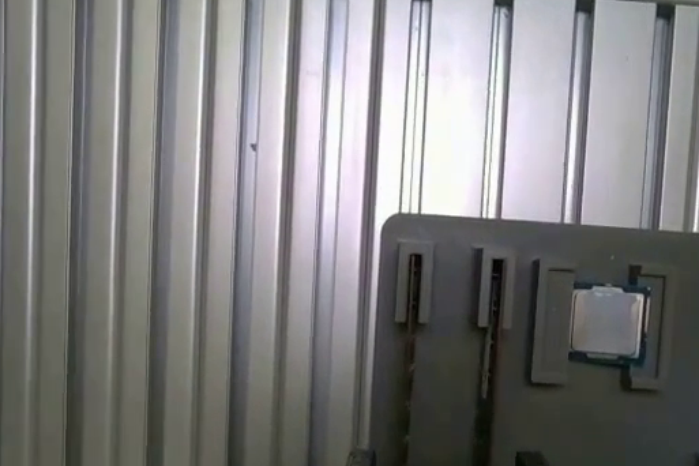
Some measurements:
Q1. Panning which way, left or right, would be a mistake if you want the grey parts holder seen at <620, 432> centred in the shot?
A. left
B. right
A1. A. left

Q2. Turn this picture through a full turn: is the grey parts holder seen at <620, 432> then on the left or right of it?
A. left
B. right
A2. B. right

Q3. If a crop mistakenly cut the square silver processor chip seen at <608, 314> out of the photo, which half was kept, left or right?
A. left
B. right
A3. A. left

